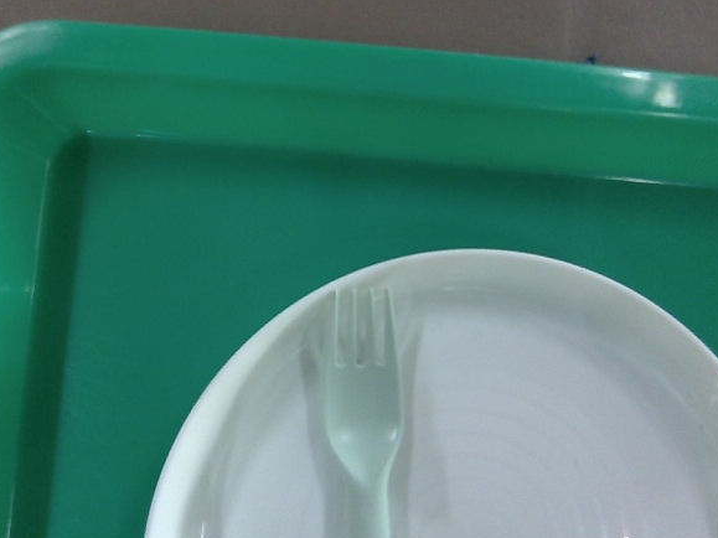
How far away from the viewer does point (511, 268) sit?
16.8 centimetres

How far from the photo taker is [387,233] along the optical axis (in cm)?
18.6

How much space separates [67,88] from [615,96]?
0.153 meters

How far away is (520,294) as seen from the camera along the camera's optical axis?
6.85 inches

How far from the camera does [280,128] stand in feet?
0.574

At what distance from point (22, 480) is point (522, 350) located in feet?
0.518

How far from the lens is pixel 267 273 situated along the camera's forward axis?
0.602 ft

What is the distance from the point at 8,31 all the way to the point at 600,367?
197 mm

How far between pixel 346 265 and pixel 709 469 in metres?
0.126

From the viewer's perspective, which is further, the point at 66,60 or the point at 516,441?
the point at 516,441

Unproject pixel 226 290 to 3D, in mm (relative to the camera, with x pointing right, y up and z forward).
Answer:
(-42, -7, 183)

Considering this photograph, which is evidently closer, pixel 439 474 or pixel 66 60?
pixel 66 60

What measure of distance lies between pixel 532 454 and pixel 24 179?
0.578 ft

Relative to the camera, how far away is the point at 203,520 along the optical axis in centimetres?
16.9

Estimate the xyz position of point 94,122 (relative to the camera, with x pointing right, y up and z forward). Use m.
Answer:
(-0.082, 0.046, 0.177)

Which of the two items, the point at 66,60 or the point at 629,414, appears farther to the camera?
the point at 629,414

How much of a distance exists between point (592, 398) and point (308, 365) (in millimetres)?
88

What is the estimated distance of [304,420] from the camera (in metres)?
0.175

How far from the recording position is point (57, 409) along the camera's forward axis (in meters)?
0.176

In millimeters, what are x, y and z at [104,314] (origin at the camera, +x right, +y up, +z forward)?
(-80, -14, 180)

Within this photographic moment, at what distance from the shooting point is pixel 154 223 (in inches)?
7.20
